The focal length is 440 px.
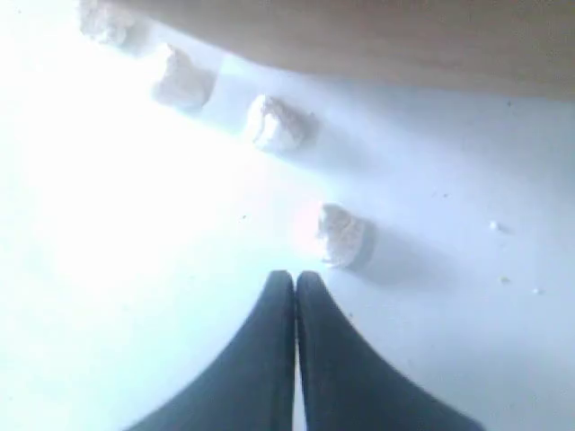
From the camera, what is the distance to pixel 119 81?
15.9 cm

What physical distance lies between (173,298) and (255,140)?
59 mm

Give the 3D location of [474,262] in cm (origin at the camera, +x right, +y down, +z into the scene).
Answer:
(5.6, 1.8, 14.0)

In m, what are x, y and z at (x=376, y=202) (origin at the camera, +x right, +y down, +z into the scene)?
(0.028, 0.000, 0.143)

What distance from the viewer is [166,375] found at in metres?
0.148

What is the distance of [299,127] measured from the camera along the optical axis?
0.148m

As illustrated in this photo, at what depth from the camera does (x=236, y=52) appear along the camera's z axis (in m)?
0.155

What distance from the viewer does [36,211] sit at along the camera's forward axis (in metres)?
0.159

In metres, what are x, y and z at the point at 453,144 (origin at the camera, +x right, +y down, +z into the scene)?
(0.051, -0.018, 0.143)

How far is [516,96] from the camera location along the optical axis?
0.142m

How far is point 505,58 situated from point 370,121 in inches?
1.70

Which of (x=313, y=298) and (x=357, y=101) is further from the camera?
(x=357, y=101)

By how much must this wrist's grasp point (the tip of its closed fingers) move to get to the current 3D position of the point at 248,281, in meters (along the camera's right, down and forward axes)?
(-0.013, -0.006, 0.027)

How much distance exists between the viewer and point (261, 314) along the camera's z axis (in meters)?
0.098

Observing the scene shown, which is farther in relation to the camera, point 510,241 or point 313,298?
point 510,241

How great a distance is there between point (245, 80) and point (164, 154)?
3.7cm

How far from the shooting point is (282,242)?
146mm

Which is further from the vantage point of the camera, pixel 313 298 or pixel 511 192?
pixel 511 192

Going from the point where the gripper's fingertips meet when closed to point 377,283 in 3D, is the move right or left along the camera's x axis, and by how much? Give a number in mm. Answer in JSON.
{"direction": "right", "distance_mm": 28}

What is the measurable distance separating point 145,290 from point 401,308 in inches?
3.28

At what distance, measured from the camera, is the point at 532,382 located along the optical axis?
0.440ft

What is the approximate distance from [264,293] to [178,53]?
0.287ft

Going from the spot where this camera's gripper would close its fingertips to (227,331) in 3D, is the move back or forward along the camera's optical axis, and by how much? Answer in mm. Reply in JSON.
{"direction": "forward", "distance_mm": 26}

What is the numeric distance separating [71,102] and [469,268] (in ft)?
0.475

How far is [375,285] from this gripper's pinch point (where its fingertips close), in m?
0.035
